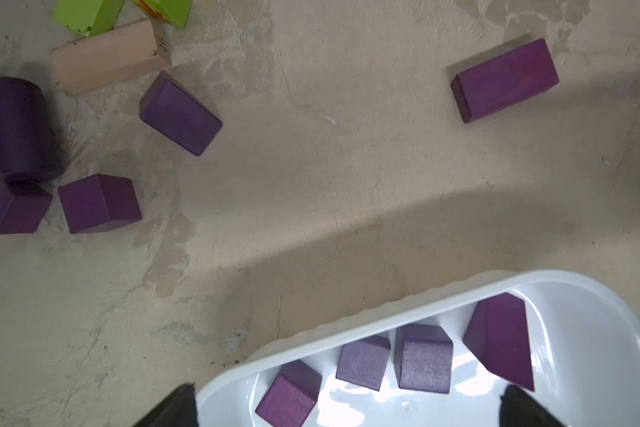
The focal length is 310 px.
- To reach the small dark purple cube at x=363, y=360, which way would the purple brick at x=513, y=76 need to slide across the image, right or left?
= left
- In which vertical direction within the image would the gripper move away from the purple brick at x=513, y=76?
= down
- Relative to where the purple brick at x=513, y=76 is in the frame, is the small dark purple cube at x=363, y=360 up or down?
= down
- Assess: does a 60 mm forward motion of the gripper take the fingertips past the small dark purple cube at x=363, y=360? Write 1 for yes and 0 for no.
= 0
